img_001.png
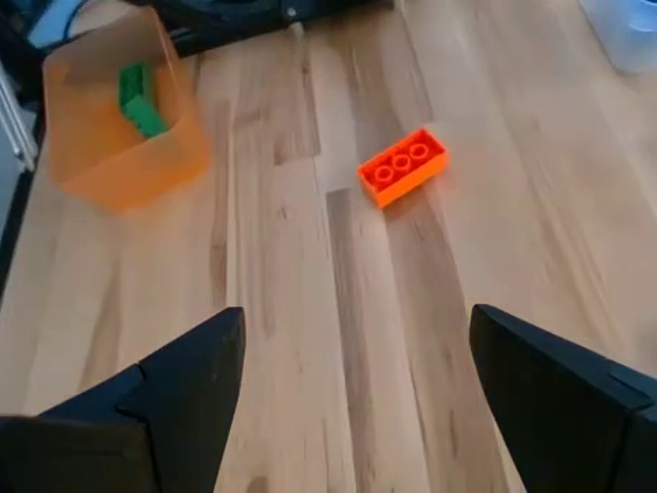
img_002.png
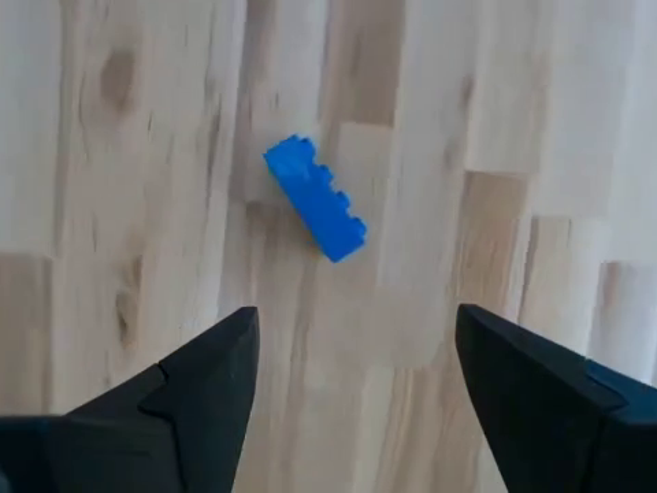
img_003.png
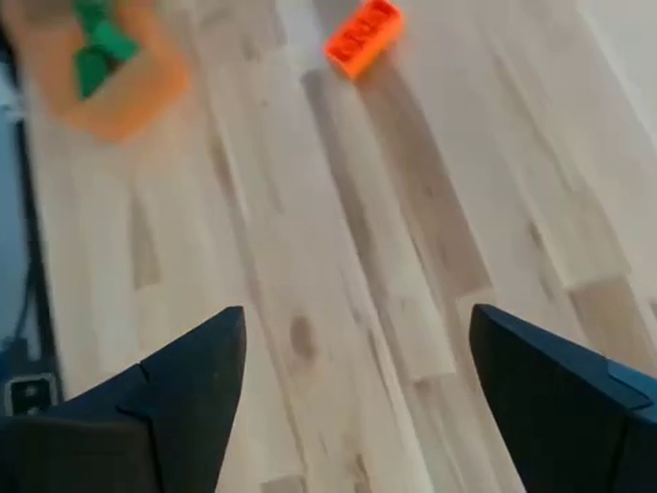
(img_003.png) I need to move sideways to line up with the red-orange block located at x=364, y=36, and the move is 1 inch to the right.
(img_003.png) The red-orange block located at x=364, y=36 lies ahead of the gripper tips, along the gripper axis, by 12 inches.
